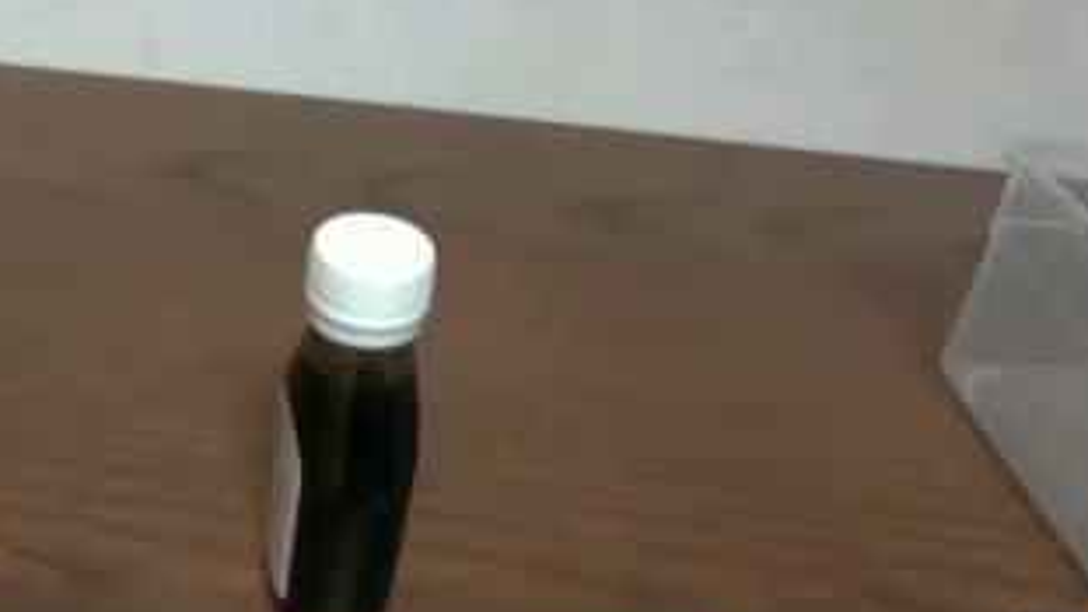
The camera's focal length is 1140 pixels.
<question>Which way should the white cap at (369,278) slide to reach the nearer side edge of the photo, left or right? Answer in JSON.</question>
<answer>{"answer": "left"}</answer>
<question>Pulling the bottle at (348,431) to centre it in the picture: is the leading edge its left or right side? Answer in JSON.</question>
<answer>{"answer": "right"}</answer>
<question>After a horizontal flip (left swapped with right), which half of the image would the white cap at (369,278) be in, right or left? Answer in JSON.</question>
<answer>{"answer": "right"}</answer>
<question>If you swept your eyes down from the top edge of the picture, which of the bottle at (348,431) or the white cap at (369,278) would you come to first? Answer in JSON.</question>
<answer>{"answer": "the white cap"}</answer>
